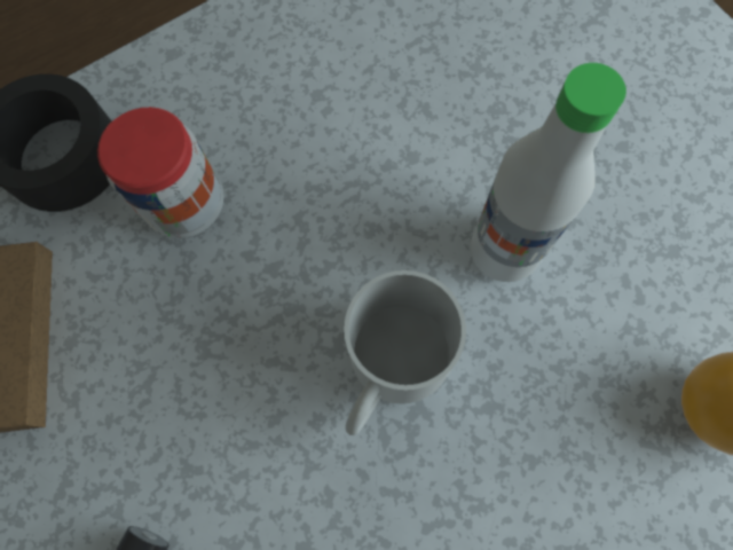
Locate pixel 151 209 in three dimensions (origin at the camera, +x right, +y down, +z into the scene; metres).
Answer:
(-0.163, -0.050, 0.469)

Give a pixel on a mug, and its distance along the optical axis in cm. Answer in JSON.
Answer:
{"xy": [401, 340], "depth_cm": 49.8}

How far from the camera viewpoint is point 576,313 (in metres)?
0.51

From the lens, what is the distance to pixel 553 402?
19.06 inches

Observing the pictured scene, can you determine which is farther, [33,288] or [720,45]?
[720,45]

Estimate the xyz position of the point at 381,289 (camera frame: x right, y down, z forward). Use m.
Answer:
(0.011, 0.010, 0.447)

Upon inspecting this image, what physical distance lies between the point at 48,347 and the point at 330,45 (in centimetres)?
36.9

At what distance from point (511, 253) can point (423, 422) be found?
14.8cm

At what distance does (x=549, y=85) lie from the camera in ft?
1.87

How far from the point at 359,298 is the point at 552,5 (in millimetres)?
376

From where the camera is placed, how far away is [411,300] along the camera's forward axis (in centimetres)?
48.7

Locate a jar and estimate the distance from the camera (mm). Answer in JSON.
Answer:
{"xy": [160, 172], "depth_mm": 440}

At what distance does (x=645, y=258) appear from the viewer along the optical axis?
51.8 cm

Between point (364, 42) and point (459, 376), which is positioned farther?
point (364, 42)

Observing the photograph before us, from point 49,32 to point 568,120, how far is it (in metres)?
1.59

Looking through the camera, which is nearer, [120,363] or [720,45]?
[120,363]

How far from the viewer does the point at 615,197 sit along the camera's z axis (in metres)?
0.54

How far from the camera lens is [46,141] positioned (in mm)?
566

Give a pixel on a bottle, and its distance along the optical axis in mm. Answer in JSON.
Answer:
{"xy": [546, 177], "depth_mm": 358}

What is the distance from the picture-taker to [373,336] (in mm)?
500
